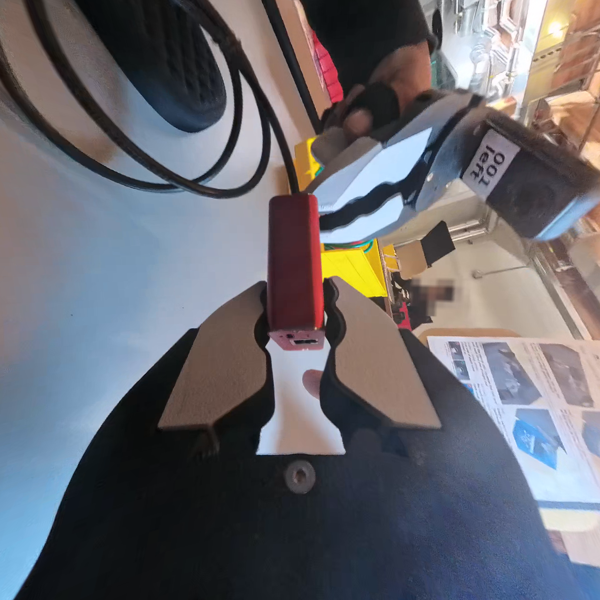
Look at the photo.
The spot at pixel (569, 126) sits 313.2 cm from the camera.
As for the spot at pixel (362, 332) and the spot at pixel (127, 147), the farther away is the spot at pixel (127, 147).
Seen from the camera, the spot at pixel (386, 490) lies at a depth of 4.8 cm.
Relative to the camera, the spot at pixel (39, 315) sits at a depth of 11.0 cm.
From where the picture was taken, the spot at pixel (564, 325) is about 376.3 cm away.
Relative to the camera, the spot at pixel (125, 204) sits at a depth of 15.6 cm.
